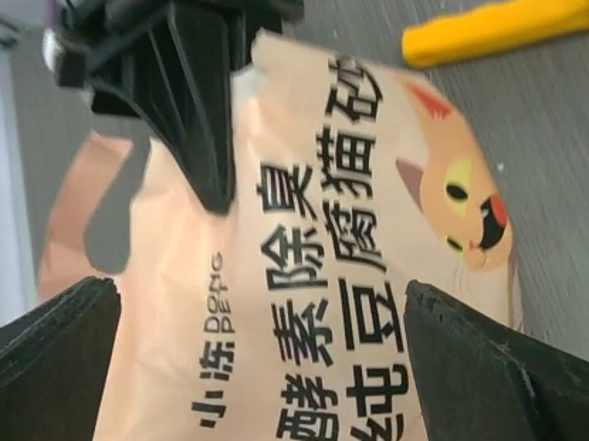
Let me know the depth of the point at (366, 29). 411 mm
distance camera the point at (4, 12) 615 mm
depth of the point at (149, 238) 230 mm
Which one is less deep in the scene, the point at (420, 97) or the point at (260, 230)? the point at (260, 230)
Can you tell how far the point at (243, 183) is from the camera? 208 mm
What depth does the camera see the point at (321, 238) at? 203 mm
